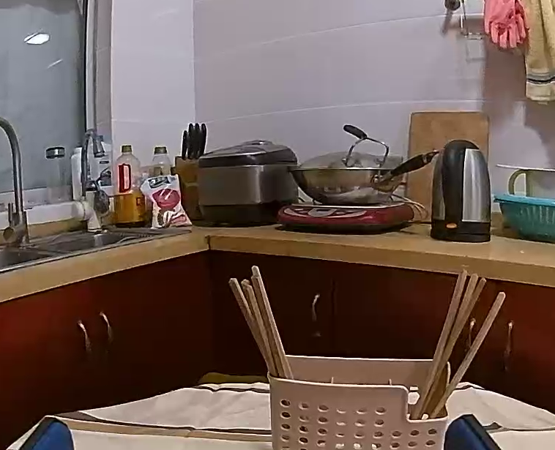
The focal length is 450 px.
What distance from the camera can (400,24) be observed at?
4.567ft

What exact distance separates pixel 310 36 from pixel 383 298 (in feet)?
3.600

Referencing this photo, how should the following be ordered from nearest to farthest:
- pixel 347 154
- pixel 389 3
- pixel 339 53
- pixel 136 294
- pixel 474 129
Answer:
1. pixel 136 294
2. pixel 347 154
3. pixel 474 129
4. pixel 389 3
5. pixel 339 53

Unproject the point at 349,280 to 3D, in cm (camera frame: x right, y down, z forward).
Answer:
(15.6, 11.8, 96.3)

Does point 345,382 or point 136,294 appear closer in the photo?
point 345,382

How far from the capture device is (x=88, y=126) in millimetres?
1643

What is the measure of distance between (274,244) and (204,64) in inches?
46.10

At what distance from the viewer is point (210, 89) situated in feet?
6.190

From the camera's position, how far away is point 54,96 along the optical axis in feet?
5.077

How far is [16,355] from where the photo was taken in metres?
0.723

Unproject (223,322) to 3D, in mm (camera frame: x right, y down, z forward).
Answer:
(-146, 262, 1197)

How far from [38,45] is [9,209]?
0.771 m

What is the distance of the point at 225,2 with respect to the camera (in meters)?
1.791

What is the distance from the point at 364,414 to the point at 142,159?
128.6 cm

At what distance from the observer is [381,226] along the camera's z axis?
1108mm

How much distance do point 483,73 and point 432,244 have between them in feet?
2.271

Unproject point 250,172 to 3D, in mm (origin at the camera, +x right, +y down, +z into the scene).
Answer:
(-77, -150, 1275)

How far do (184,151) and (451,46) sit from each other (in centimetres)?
96.2

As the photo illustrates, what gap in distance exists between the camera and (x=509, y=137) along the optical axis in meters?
1.241

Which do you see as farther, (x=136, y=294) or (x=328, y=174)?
(x=328, y=174)

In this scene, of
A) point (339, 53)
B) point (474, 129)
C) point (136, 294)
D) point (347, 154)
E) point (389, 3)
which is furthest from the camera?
point (339, 53)

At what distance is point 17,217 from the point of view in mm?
1150

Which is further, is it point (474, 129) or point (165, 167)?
point (165, 167)
